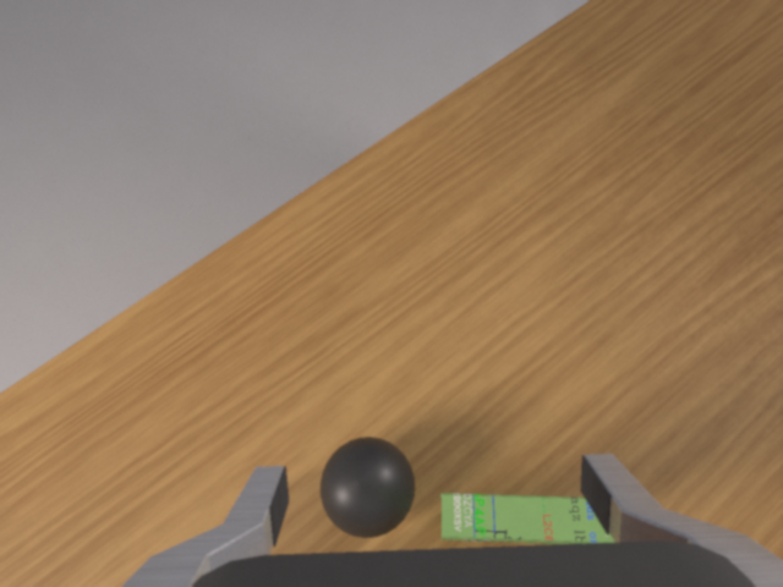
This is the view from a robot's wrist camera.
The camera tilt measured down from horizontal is 64 degrees.
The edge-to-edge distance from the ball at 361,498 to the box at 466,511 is 19 mm.
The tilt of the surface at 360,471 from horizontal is 10 degrees.
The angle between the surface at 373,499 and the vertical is 65 degrees.
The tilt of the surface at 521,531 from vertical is 90 degrees.
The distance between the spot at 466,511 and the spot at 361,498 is 101 mm.
